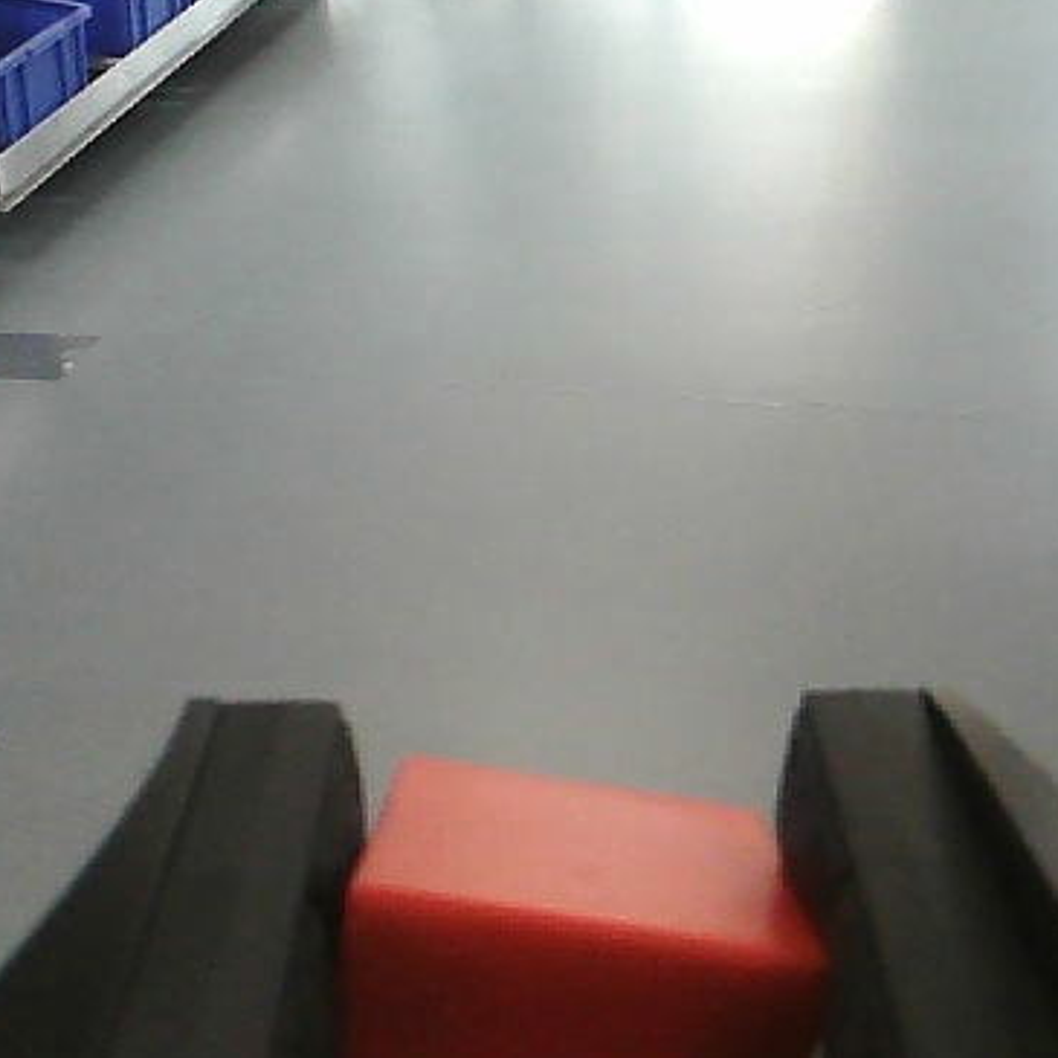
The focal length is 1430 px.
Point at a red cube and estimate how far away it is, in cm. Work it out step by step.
Position in the image: (581, 955)
Opposite edges: (343, 949), (821, 958)
Size in the image = sqrt((821 - 343)^2 + (958 - 949)^2) = 478 px
True size: about 3.3 cm
Distance = focal length * true size / size in the image = 1430 * 3.3 / 478 = 9.9 cm
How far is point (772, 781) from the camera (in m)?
1.421
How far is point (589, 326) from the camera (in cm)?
223.4
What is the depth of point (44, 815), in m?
1.494
